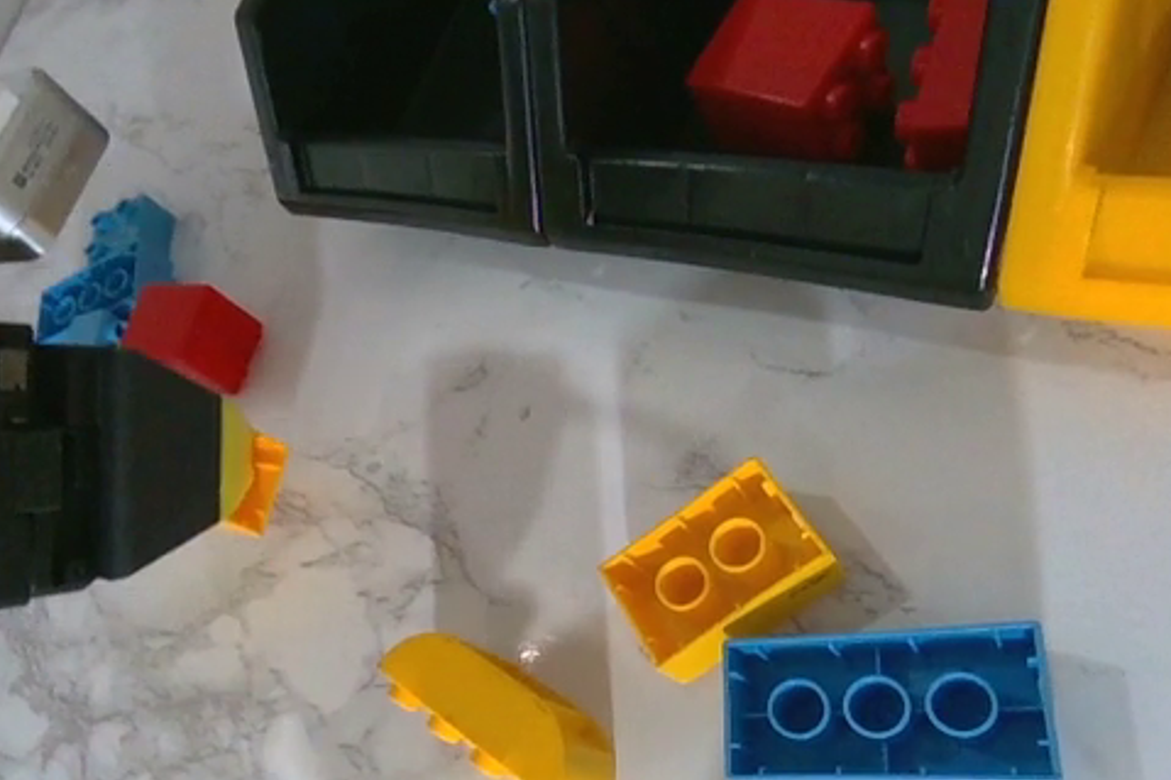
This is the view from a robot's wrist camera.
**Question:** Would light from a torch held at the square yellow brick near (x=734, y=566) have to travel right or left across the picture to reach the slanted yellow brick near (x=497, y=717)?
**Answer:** Left

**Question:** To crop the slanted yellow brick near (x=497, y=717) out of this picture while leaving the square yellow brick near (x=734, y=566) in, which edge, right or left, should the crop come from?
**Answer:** Left

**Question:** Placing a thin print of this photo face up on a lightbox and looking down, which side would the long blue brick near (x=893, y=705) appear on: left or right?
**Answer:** Right

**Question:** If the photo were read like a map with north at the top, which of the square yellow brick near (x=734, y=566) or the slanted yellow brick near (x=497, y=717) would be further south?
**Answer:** The slanted yellow brick

